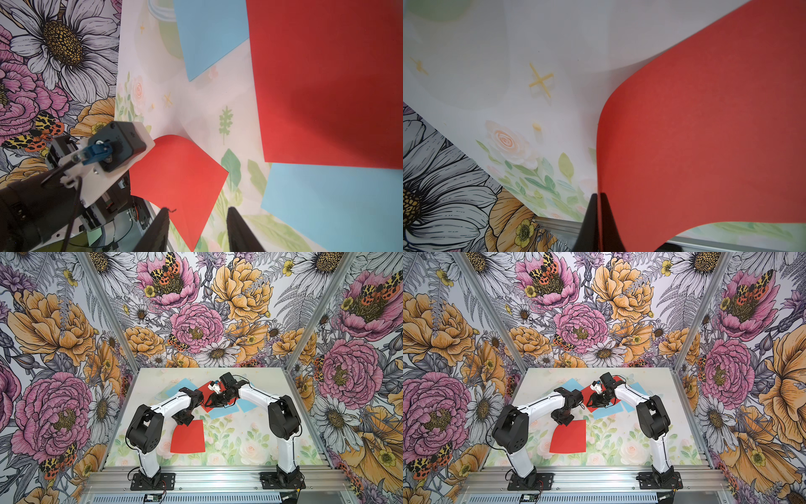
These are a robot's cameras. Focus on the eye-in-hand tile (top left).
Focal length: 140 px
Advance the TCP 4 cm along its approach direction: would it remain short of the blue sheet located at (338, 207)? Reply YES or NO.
NO
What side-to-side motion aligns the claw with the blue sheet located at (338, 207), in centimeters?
Right: 12.0 cm
